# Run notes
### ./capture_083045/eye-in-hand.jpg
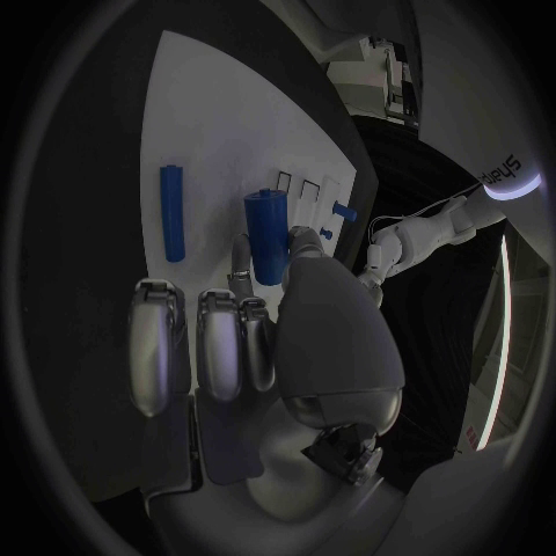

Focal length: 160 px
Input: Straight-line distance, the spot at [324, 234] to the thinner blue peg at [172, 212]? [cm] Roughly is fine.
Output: 23 cm
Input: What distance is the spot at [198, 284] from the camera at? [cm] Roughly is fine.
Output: 13 cm
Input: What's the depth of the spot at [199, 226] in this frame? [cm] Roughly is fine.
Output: 11 cm
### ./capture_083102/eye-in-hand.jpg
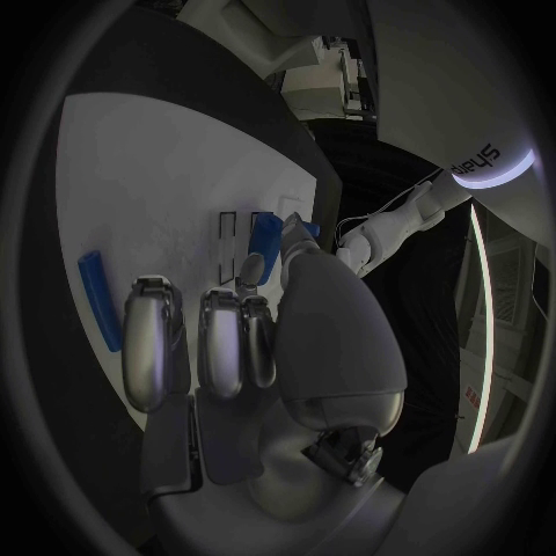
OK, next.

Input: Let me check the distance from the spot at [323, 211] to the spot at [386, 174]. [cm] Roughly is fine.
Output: 93 cm
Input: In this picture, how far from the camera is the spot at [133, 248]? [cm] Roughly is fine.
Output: 8 cm
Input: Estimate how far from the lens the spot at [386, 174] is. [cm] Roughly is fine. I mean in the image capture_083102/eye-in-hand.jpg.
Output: 87 cm
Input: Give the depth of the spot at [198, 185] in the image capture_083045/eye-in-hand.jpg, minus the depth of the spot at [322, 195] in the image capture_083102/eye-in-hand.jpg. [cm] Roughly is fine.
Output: -28 cm
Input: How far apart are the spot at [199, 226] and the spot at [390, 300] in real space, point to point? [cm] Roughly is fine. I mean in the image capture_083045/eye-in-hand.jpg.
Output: 97 cm
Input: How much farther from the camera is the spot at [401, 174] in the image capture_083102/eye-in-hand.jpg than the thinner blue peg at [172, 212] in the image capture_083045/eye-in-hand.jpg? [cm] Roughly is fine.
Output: 73 cm
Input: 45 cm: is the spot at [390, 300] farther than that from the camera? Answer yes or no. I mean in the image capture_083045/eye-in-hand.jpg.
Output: yes
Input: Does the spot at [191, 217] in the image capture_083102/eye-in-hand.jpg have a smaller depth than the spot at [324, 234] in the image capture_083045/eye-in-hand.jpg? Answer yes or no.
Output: yes
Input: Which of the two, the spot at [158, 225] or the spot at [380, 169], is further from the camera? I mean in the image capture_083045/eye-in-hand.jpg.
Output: the spot at [380, 169]
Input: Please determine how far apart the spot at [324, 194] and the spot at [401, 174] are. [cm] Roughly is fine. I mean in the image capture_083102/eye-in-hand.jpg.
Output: 98 cm
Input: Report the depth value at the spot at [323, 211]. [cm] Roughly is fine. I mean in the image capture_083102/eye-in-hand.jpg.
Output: 42 cm
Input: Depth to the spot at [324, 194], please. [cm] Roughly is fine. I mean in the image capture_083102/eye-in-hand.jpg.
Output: 39 cm
